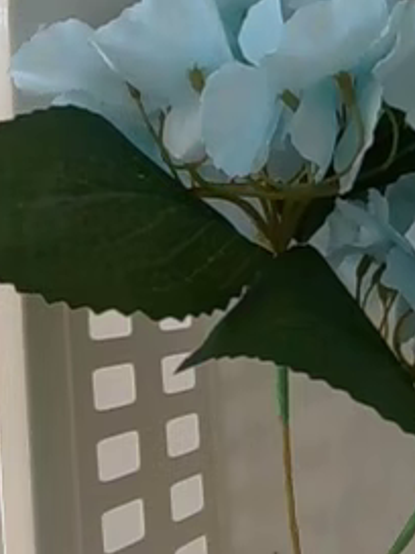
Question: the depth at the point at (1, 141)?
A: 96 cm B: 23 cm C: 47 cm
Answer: B

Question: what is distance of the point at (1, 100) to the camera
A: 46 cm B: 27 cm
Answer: B

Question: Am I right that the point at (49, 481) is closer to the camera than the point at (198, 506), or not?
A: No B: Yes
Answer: B

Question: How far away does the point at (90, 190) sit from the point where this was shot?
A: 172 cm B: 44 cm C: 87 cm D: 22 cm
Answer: D

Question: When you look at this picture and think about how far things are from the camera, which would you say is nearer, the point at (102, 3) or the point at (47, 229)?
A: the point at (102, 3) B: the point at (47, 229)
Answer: B

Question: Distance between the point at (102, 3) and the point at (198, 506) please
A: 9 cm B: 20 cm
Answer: B

